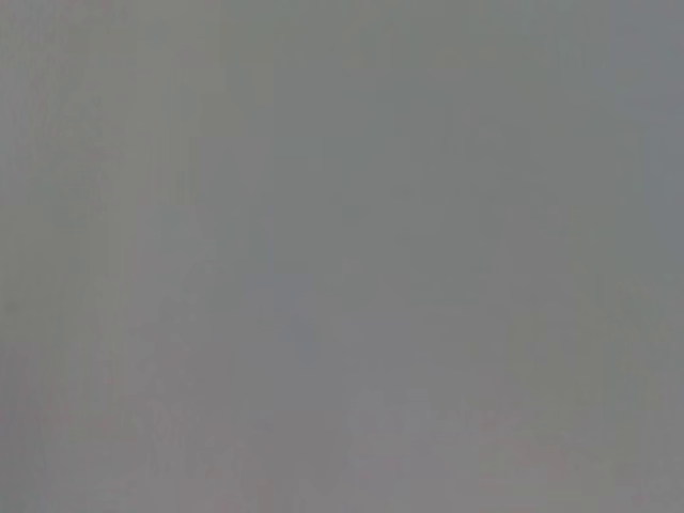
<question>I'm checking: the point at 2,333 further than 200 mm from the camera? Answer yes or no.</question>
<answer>Yes</answer>
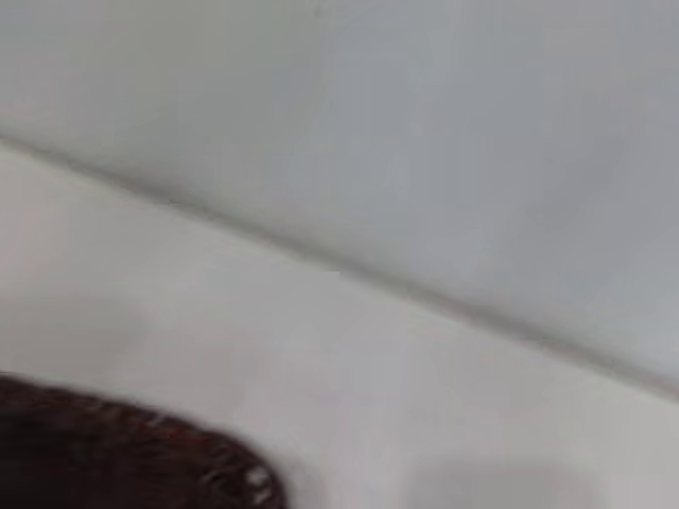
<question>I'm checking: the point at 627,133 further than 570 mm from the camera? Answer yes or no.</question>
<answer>No</answer>
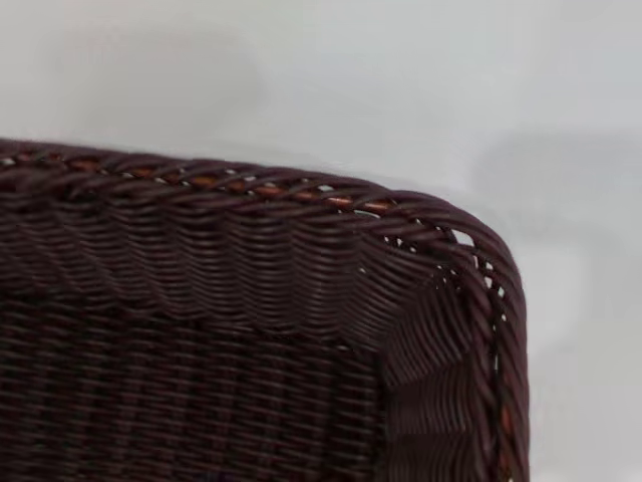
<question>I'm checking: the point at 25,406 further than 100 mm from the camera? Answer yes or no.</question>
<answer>Yes</answer>
